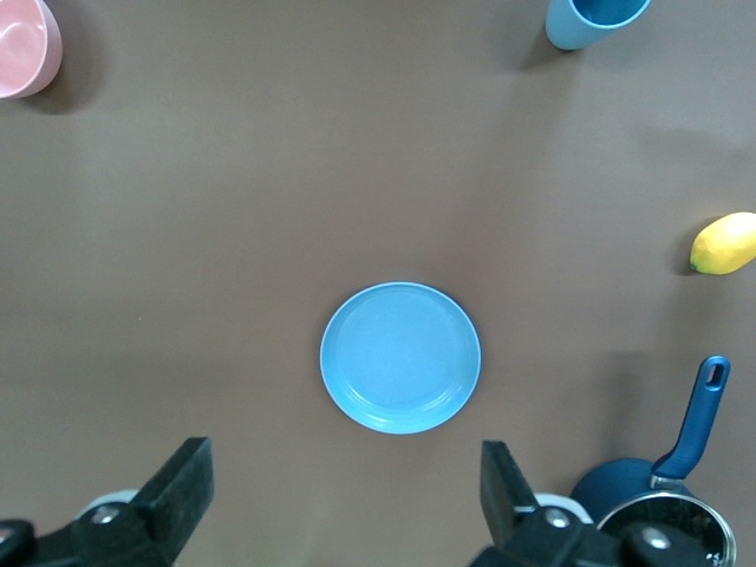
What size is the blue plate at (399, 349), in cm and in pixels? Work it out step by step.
Actual size ≈ 20.0 cm
Opposite edges: (320, 357), (480, 357)
Size in pixels = 480 − 320 = 160 px
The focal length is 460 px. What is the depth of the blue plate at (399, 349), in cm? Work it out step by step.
Depth = focal length × actual size ÷ size in pixels = 460 × 20.0 ÷ 160 = 57.5 cm
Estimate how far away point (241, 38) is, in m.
0.53
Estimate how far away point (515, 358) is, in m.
0.58
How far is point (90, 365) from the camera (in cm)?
61.1
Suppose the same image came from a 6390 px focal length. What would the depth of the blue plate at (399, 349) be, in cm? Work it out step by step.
Depth = focal length × actual size ÷ size in pixels = 6390 × 20.0 ÷ 160 = 798.8 cm
